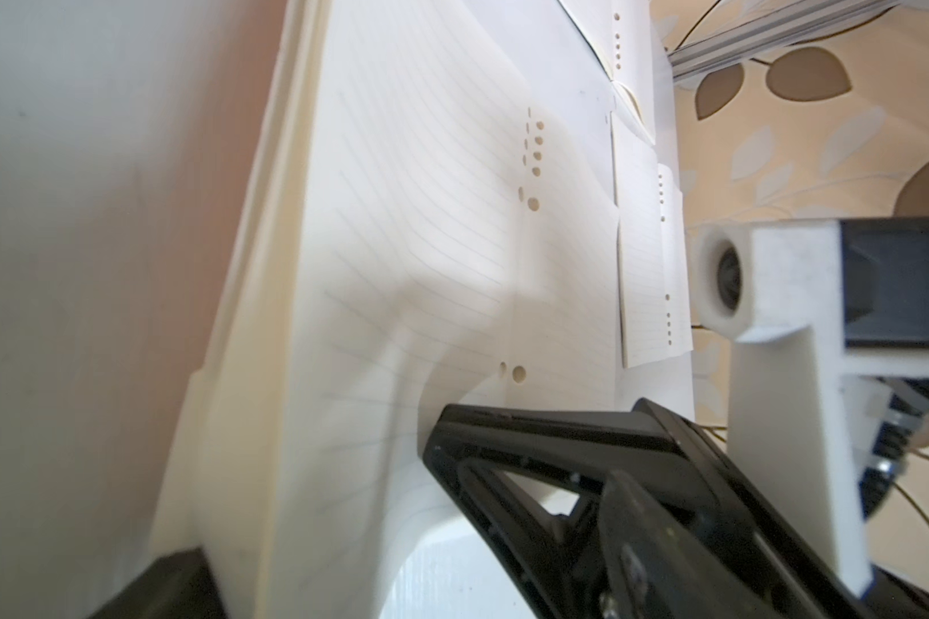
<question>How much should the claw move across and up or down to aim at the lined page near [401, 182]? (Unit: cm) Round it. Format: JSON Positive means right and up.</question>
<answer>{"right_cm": -1, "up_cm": 6}</answer>
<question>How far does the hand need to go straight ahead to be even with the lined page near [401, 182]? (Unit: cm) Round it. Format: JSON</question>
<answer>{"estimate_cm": 6}</answer>
